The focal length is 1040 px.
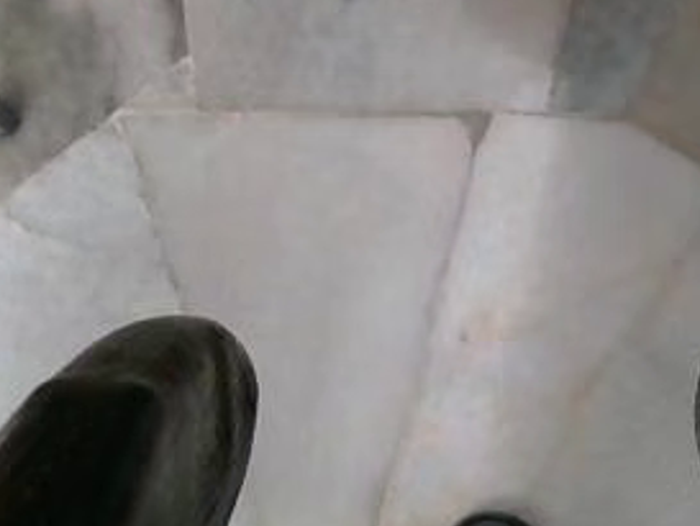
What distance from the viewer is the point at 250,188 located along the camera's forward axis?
2.244 ft

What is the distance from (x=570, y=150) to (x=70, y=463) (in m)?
0.606

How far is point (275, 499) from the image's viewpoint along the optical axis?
2.146 feet

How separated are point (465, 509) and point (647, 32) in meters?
0.325

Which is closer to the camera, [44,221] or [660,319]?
[660,319]

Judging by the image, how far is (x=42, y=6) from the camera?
2.380ft

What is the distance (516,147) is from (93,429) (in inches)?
23.65

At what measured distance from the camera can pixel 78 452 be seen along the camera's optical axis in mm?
71

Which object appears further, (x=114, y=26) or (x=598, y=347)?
(x=114, y=26)

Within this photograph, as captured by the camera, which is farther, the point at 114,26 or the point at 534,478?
the point at 114,26

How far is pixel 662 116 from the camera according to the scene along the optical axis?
2.094 feet

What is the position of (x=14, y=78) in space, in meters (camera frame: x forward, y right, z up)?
(0.723, -0.231, 0.128)

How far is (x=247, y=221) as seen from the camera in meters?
0.681

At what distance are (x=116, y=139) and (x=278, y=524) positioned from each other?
0.279 m

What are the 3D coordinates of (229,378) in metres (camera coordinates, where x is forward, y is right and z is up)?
(0.100, -0.012, -0.011)

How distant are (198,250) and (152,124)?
92 millimetres

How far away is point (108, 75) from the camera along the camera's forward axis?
0.711m

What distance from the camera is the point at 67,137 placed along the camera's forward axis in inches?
28.00

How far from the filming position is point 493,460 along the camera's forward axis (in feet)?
2.070

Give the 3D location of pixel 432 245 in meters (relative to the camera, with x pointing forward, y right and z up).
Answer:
(0.657, 0.053, 0.012)

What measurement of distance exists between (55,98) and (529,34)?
32.5 centimetres
